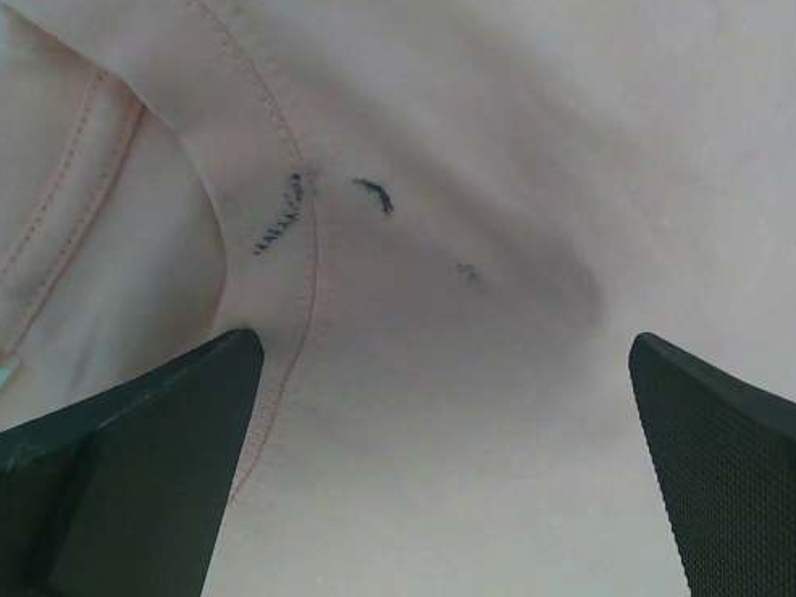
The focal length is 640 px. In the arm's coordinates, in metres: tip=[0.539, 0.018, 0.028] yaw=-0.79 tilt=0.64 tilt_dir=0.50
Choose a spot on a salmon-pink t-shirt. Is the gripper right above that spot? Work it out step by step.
Salmon-pink t-shirt: at (443, 133)
Going straight down, the gripper lands at: (434, 334)
Gap right in the picture ≈ 0.002 m
Gap up in the picture ≈ 0.049 m
Picture right, in the arm's axes = (cos(yaw), sin(yaw)) = (cos(-0.79), sin(-0.79)) = (0.704, -0.710)
Picture up, in the arm's axes = (-sin(yaw), cos(yaw)) = (0.710, 0.704)
Move = gap right × picture right + gap up × picture up = 0.002 × (0.704, -0.710) + 0.049 × (0.710, 0.704) = (0.036, 0.033) m
Target = tip + move = (0.539, 0.018) + (0.036, 0.033) = (0.575, 0.051) m
Length of the move = √(0.036² + 0.033²) = 0.049 m
Lined up (within 0.02 m)? 0.049 ≥ 0.02, so no
